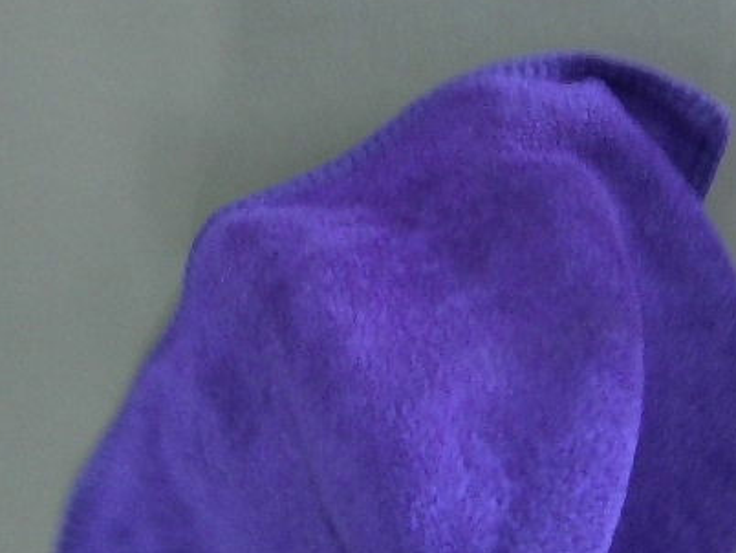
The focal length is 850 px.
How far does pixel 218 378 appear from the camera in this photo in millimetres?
221

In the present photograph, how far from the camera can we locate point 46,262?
24.8cm

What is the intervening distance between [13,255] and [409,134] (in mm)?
121

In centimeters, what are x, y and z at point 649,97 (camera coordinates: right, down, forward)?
(7.4, -4.7, 21.9)

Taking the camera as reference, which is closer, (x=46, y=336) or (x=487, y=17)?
(x=487, y=17)

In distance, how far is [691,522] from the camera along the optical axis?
9.43 inches

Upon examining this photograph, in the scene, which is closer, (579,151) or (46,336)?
(579,151)

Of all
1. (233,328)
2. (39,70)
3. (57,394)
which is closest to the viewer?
(233,328)

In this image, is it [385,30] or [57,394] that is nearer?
[385,30]

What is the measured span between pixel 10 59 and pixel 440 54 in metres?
0.121

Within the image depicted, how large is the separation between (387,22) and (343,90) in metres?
0.022

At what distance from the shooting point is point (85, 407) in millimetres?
257

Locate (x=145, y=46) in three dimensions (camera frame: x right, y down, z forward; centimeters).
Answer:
(-6.2, -6.4, 23.2)

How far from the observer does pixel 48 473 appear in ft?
0.861

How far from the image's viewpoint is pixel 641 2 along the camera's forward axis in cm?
22.2

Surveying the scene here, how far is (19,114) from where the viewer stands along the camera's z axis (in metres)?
0.239

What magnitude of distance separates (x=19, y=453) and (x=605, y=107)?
7.82 inches

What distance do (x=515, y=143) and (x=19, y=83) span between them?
5.50 inches

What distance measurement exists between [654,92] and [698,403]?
8.4cm

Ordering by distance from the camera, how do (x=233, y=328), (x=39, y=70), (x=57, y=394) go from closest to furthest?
(x=233, y=328), (x=39, y=70), (x=57, y=394)

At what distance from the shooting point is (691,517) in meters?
0.239

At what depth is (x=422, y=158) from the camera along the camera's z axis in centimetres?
22.3

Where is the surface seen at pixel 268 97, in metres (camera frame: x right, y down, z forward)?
(-0.028, -0.050, 0.234)
